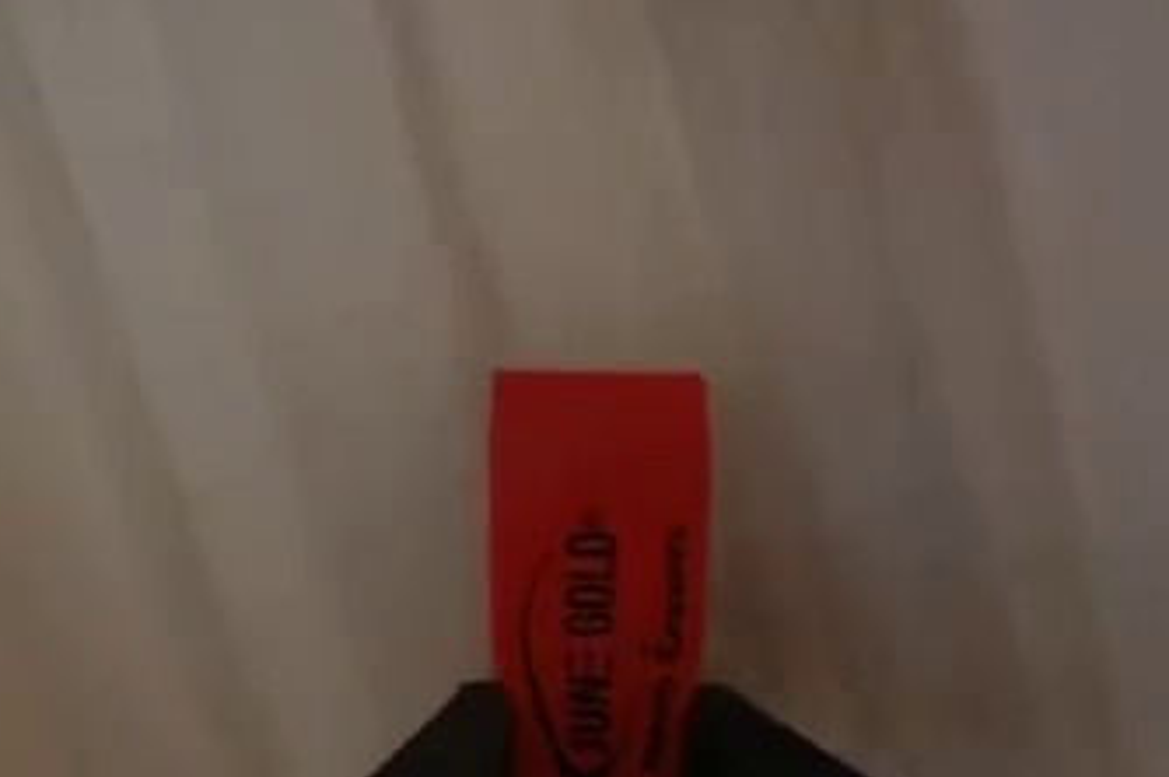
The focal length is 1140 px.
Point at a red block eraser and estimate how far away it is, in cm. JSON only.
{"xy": [603, 575], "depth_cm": 10.0}
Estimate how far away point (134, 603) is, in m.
0.117
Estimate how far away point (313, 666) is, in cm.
11.7
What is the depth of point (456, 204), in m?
0.110
